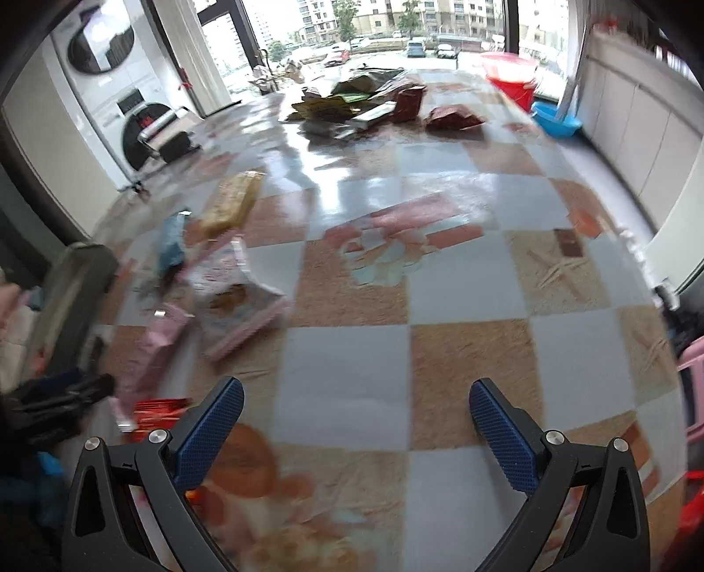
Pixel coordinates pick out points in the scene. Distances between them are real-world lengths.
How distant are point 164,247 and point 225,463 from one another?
18.6 centimetres

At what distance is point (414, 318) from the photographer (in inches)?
5.33

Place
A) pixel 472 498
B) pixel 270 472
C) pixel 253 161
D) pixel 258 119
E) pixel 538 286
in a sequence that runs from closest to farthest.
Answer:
1. pixel 472 498
2. pixel 270 472
3. pixel 538 286
4. pixel 253 161
5. pixel 258 119

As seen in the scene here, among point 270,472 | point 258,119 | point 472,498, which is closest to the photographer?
point 472,498

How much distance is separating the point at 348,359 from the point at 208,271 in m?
0.106

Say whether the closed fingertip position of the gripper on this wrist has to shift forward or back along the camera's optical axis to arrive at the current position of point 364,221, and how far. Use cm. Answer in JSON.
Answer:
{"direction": "forward", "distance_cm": 4.7}

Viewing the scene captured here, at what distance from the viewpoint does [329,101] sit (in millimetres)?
252

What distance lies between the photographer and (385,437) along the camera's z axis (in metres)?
0.109

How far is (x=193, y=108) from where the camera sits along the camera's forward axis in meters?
1.018

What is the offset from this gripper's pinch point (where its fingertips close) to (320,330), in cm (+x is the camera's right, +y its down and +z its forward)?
(-1.9, -2.1, 1.3)

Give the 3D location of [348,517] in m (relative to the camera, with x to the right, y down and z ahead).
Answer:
(-0.003, 0.094, 0.090)

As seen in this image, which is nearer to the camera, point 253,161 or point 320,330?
point 320,330

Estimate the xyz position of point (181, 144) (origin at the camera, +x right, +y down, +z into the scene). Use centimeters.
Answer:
(-33.3, -30.0, 38.0)

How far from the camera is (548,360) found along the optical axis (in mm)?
108

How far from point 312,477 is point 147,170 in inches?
25.34

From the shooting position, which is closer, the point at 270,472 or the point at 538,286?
the point at 270,472

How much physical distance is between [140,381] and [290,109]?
42.7 cm

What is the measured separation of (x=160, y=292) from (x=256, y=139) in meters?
0.245

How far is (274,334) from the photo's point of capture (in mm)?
146

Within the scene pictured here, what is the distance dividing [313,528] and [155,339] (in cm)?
15.2

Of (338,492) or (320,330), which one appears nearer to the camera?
(338,492)

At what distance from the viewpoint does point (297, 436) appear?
11.5 centimetres

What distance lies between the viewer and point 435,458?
9.9cm

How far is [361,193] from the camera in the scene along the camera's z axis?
7.60 inches

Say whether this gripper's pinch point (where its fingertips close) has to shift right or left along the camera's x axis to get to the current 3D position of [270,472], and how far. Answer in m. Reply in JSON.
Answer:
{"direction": "left", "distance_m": 0.041}

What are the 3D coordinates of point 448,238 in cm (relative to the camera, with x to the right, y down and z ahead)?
(5.7, -3.8, 15.6)

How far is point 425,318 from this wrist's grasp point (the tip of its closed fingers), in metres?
0.045
